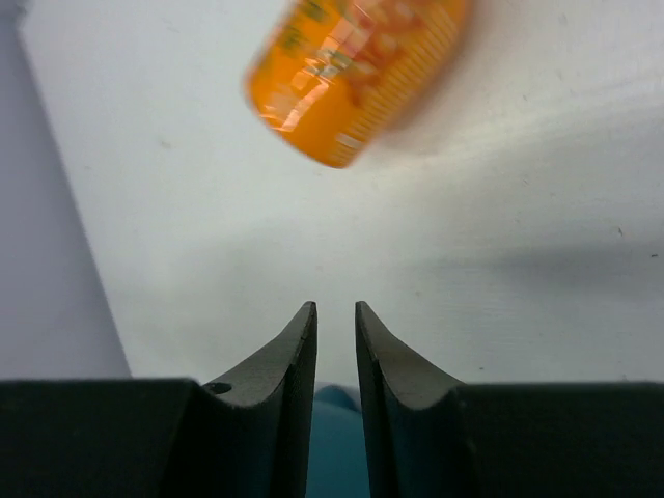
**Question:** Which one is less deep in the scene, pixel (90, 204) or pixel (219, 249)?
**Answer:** pixel (219, 249)

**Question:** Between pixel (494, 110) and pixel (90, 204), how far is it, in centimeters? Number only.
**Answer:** 49.3

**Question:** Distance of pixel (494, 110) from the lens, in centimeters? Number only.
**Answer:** 16.7

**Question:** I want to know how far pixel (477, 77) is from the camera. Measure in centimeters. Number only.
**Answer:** 16.7

